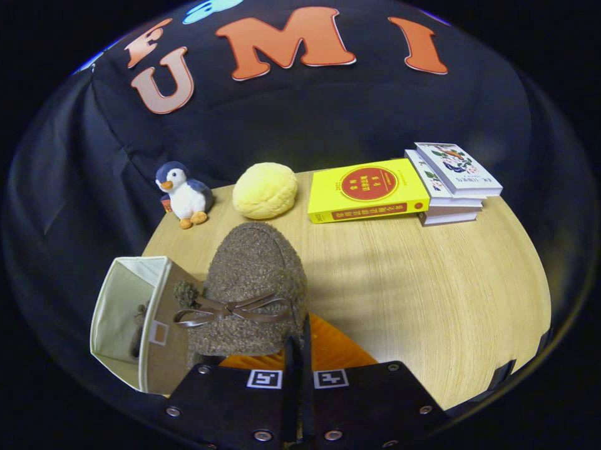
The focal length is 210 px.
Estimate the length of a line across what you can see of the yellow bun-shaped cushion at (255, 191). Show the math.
True size ≈ 15.6 cm
Edges: (232, 191), (297, 191)
Size in pixels = 297 − 232 = 65 px
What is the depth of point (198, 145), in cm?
66.7
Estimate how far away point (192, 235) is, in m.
0.542
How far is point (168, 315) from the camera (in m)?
0.220
